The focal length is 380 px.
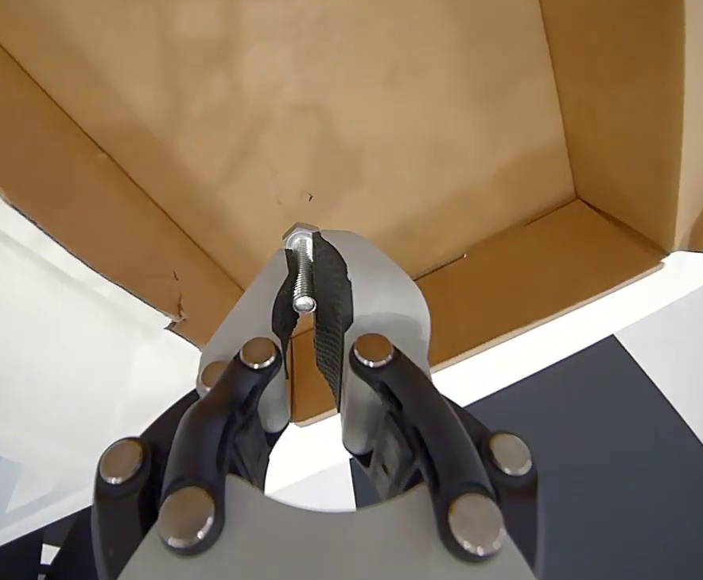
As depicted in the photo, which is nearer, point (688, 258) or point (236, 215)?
point (236, 215)

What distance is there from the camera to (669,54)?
0.381 feet

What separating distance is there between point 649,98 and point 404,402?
0.15m

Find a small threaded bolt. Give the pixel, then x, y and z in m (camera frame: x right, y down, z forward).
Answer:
[302, 276], at (-0.017, -0.004, 0.123)

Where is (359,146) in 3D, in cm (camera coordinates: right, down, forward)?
(0.2, -7.0, 18.5)

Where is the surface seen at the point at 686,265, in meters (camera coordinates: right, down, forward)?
(0.252, -0.018, 0.284)

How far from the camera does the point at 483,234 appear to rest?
9.15 inches

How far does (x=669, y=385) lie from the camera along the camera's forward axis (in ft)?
3.61

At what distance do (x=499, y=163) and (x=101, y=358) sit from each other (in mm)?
289

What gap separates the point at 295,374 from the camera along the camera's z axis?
0.24 meters

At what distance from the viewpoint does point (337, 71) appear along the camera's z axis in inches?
6.32

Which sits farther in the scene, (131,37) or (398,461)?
(131,37)

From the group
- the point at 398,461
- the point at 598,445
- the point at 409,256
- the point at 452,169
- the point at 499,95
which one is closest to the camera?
the point at 398,461

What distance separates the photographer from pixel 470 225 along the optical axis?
0.23 metres

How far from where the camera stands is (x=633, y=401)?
797 millimetres

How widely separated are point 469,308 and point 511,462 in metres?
0.15

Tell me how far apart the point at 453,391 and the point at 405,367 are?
288 mm

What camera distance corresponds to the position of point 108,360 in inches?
10.56
